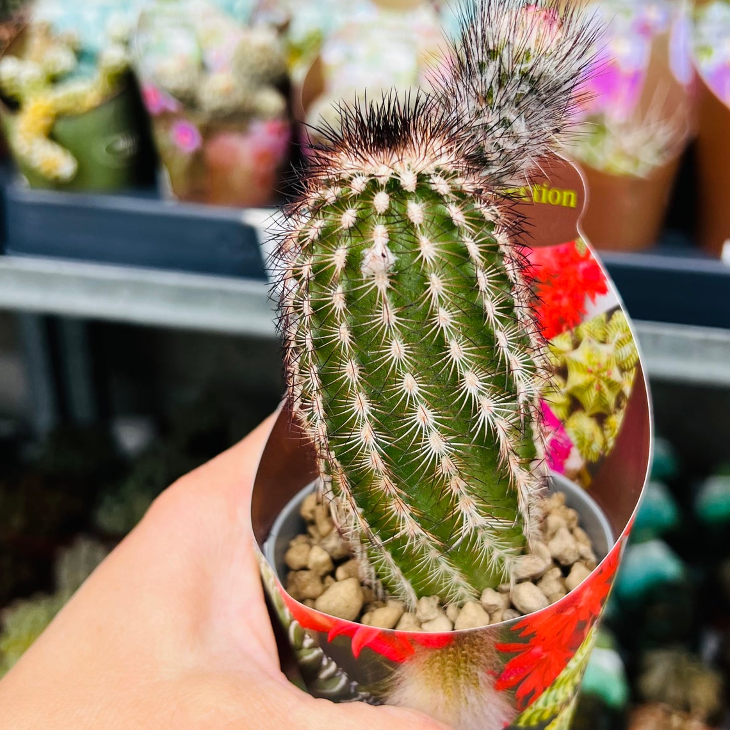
the plastic nursery pot seen at [88, 138] z distance from camera: 0.509 m
distance from camera to the pot with floral print seen at [210, 94]: 0.498 m
viewer distance to the terracotta pot seen at [627, 207]: 0.473 m
range to the surface at [663, 686]: 0.501 m
the plastic nursery pot seen at [88, 138] to the pot with floral print seen at [210, 94] dist: 0.060 m
lens-to-surface at [177, 578] distance: 0.368 m
